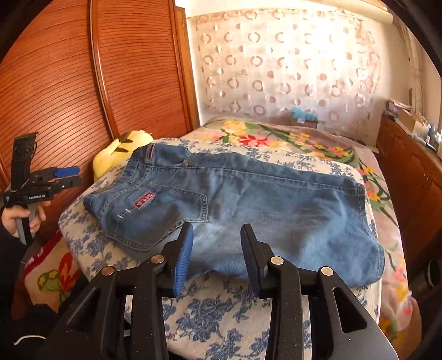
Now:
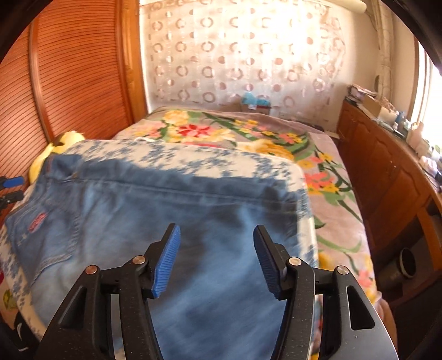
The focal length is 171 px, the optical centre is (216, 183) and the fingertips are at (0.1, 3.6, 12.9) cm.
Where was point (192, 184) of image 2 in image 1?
[300, 175]
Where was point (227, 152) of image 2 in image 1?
[308, 157]
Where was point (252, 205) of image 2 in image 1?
[338, 190]
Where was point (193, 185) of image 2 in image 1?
[301, 175]
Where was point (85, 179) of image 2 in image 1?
[202, 167]
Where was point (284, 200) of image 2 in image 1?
[356, 187]
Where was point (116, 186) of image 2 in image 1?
[239, 174]
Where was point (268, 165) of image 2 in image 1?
[338, 169]
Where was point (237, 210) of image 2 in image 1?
[331, 192]
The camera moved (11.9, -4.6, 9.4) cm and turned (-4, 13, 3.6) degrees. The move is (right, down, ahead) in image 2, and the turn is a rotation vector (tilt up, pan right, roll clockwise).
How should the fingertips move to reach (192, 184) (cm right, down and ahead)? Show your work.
Match in image 1: (300, 175)
Lens distortion: too large to triangulate
Depth by eye ≈ 22.8 cm
Right of the camera = (x − centre x) × depth ÷ focal length = (192 − 216) × 22.8 ÷ 171 = -3.2 cm
Down from the camera = (y − centre y) × depth ÷ focal length = (184 − 183) × 22.8 ÷ 171 = 0.1 cm
Offset = (right, down, depth) − fingertips = (-3.2, 0.1, 22.8) − (0.1, 3.6, 12.9) = (-3.3, -3.5, 9.9) cm
Between the fingers? no
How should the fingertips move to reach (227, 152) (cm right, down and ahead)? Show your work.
Match in image 1: (308, 157)
Lens distortion: too large to triangulate
Depth by eye ≈ 34.1 cm
Right of the camera ≈ 2.3 cm
Down from the camera ≈ -6.4 cm
Offset = (right, down, depth) − fingertips = (2.3, -6.4, 34.1) − (0.1, 3.6, 12.9) = (2.2, -10.0, 21.2) cm
Between the fingers? no
